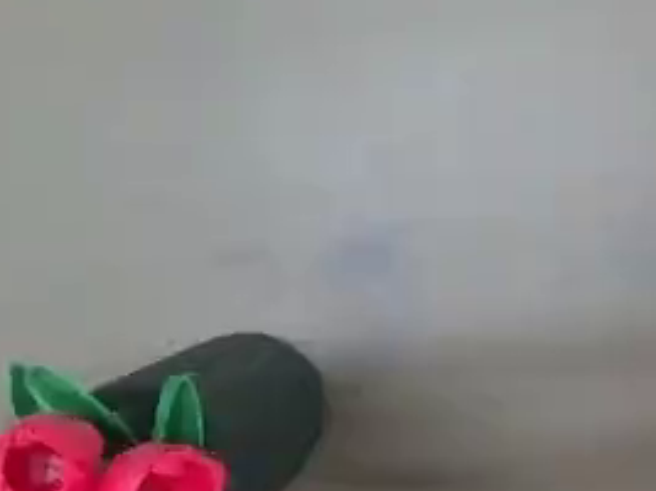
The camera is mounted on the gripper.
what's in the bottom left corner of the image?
It's a pinkish-red flower, likely artificial, partly cut off by the frame edge.
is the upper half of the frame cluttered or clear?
clear, just plain grey
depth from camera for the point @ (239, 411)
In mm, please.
roughly 445 millimetres
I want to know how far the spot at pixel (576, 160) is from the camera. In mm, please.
roughly 565 millimetres
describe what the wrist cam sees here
A mostly empty, blurry grey surface fills the frame. At the lower left there's a dark rounded shape, with two pinkish-red artificial-looking flowers and green leaves in front of it. The flowers are cut off by the bottom edge.
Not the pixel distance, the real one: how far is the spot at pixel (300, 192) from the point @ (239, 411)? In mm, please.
roughly 189 millimetres
